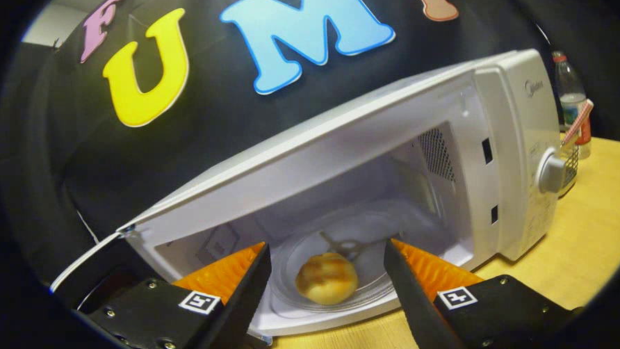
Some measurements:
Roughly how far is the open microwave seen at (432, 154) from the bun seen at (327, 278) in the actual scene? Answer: 16.8 cm
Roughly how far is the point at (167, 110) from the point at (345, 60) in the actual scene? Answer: 43.6 cm
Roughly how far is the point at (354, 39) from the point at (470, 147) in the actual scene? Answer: 42.1 cm
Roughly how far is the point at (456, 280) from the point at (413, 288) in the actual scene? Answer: 2.3 cm
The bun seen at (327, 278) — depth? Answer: 20.4 cm
